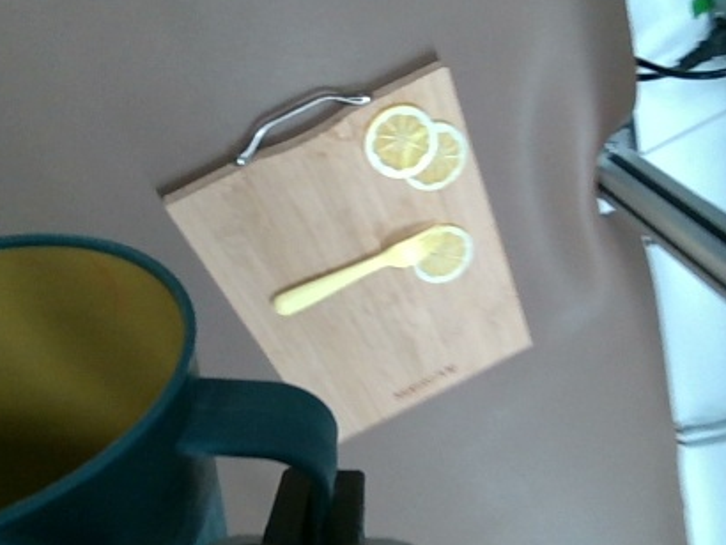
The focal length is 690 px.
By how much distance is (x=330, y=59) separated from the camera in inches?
20.00

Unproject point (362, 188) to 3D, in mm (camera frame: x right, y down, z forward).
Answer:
(-1, -68, 557)

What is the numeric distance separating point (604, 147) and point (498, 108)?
0.117 meters

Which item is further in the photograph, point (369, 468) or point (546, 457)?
point (546, 457)

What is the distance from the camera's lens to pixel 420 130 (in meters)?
0.536

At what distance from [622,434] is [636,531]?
0.263 metres

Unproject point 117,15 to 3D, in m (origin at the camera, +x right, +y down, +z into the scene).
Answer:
(-0.161, -0.169, 0.450)

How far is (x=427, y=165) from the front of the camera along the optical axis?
1.821 ft

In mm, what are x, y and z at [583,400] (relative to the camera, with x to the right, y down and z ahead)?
(266, 155, 826)

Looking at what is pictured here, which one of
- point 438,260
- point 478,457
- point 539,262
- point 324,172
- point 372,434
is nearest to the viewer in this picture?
point 324,172

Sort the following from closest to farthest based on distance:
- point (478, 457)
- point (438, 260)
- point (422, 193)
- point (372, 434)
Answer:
point (422, 193) → point (438, 260) → point (372, 434) → point (478, 457)

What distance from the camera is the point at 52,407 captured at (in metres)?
0.178

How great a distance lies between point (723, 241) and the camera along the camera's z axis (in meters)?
0.504

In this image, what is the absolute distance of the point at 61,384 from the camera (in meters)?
0.176

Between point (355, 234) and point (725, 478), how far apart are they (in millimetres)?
813

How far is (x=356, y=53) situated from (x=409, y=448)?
0.453 m

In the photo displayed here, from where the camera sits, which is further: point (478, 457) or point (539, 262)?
point (478, 457)

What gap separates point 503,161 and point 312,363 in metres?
0.254

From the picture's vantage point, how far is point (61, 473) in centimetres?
18.4

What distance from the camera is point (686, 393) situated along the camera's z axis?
895 millimetres

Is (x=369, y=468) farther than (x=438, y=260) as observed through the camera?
Yes

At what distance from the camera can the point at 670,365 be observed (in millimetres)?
850

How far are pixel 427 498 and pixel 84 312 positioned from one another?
740mm
